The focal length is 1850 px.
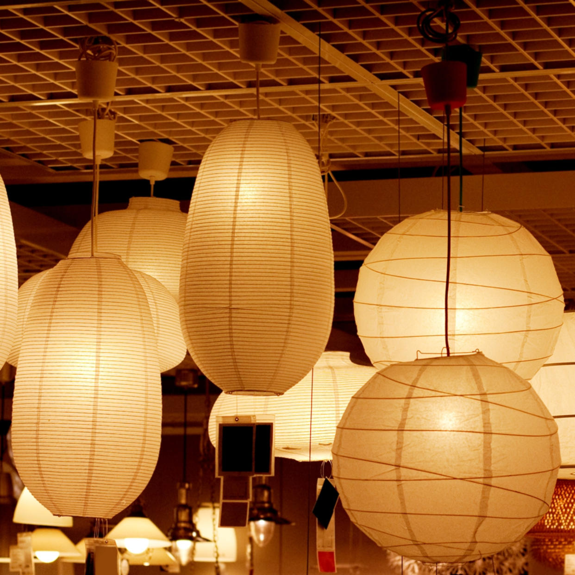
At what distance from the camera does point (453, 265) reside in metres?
3.57

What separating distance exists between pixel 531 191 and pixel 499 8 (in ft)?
6.16

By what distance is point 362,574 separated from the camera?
1251 cm

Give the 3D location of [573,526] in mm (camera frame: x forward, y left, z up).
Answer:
(5615, -866, -725)

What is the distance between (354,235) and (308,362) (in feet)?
9.61

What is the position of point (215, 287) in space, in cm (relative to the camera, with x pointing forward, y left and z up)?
(346, 13, 0)

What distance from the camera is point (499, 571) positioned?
39.8 ft

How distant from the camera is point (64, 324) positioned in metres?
3.66

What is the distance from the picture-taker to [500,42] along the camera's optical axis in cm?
389

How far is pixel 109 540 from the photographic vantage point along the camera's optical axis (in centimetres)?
400

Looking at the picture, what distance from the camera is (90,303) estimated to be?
367 cm

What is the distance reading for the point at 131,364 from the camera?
3.69 m

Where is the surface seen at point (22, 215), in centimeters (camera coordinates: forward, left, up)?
(625, 89, 24)

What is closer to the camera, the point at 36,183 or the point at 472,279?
the point at 472,279

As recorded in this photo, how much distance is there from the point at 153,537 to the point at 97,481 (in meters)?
7.77

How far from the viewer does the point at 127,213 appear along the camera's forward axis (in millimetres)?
4881

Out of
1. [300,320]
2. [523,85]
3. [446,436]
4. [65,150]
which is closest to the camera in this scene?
[446,436]

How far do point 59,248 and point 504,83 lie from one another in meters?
2.68

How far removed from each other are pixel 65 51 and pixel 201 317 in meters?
0.93

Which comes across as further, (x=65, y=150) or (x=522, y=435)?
(x=65, y=150)

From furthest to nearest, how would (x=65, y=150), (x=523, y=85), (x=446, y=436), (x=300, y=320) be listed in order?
(x=65, y=150), (x=523, y=85), (x=300, y=320), (x=446, y=436)

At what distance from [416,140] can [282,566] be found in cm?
836
